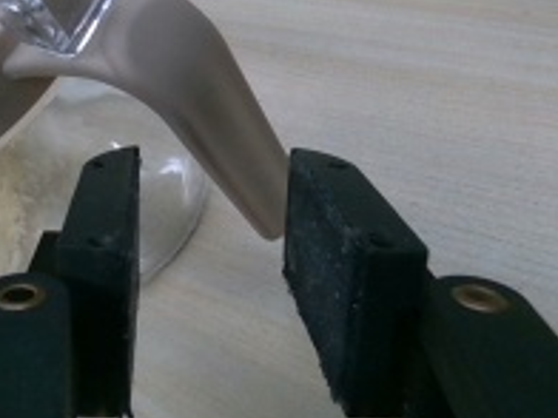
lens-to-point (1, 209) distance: 193 millimetres
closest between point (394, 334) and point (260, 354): point (394, 334)
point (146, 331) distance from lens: 165 millimetres
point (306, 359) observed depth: 154 millimetres
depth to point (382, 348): 81 millimetres
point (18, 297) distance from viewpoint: 70 millimetres
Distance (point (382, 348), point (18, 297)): 45 millimetres
